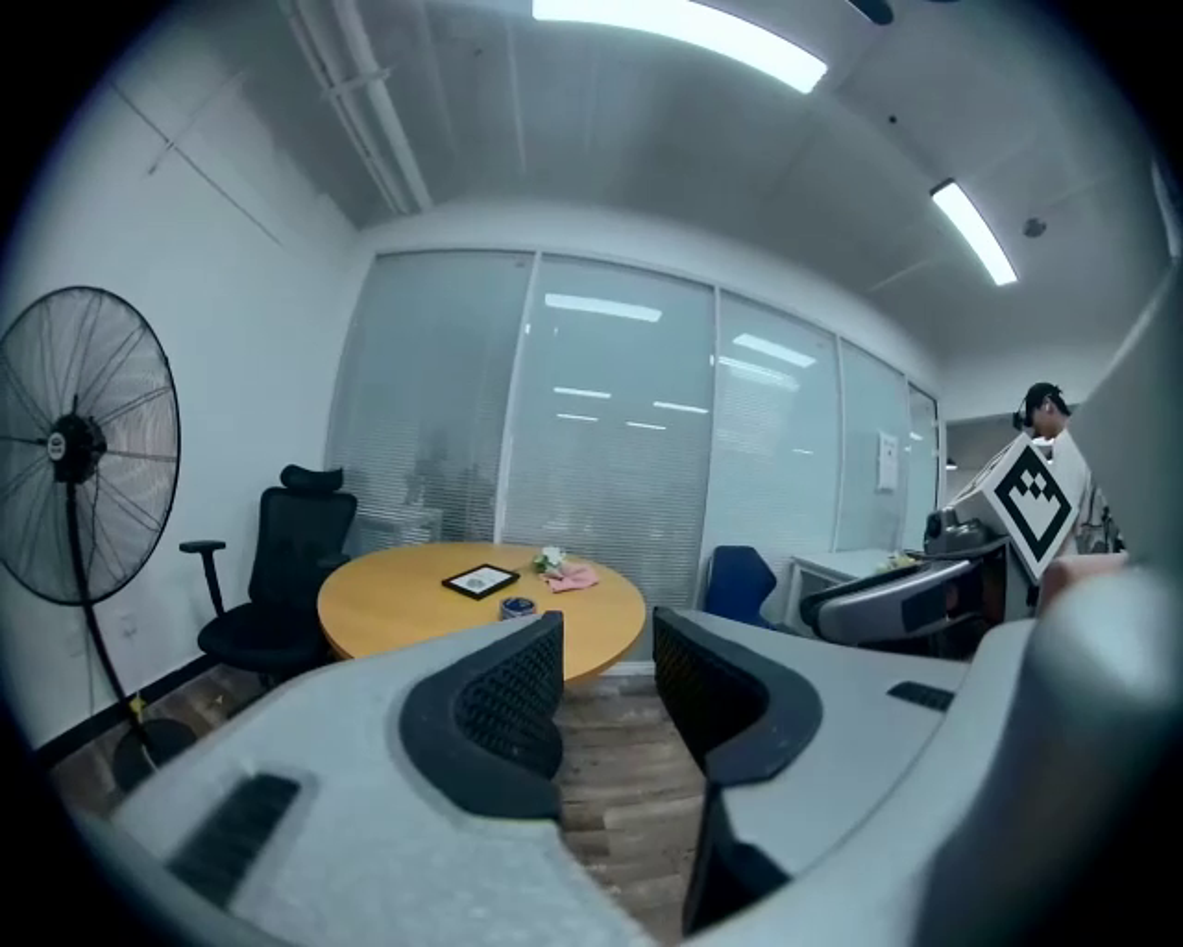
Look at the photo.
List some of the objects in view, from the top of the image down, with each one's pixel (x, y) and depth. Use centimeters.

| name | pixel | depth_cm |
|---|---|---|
| white desk | [812, 572] | 134.1 |
| pink cloth | [570, 576] | 92.6 |
| black framed picture | [481, 581] | 79.2 |
| blue chair | [738, 581] | 132.6 |
| blue tape roll | [511, 607] | 62.4 |

